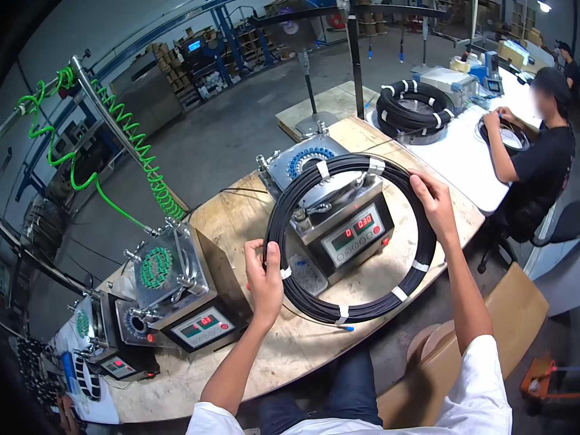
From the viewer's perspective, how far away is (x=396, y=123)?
2.504ft

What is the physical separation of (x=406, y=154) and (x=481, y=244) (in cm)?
92.2

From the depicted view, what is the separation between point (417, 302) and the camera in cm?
107.0

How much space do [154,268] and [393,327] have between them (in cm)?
121.2

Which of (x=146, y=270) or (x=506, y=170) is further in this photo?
(x=506, y=170)

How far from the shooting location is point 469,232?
20.98 inches

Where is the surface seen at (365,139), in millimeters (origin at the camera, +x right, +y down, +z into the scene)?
(306, -318, 834)

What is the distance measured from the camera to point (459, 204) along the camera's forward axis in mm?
584

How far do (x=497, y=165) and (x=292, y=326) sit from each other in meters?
0.938

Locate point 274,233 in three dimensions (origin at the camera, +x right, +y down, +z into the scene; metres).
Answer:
(-0.025, 0.027, 0.364)

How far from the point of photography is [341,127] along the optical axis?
2.957 feet

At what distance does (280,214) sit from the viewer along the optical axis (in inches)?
14.19

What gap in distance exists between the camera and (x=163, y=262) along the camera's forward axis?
1.470ft

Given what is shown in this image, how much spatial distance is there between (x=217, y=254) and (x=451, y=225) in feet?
2.295

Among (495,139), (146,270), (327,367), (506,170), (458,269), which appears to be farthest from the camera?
(327,367)

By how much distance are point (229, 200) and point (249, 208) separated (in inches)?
4.39

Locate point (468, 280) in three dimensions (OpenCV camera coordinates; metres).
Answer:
(0.304, 0.118, 0.284)

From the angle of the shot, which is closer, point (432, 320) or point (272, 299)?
point (272, 299)

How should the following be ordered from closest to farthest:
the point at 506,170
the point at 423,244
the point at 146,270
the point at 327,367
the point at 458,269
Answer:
the point at 458,269, the point at 423,244, the point at 146,270, the point at 506,170, the point at 327,367

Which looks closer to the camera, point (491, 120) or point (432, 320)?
point (491, 120)

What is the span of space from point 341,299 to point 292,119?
1.974 m

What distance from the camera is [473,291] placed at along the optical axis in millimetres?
278

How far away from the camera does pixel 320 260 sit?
19.46 inches
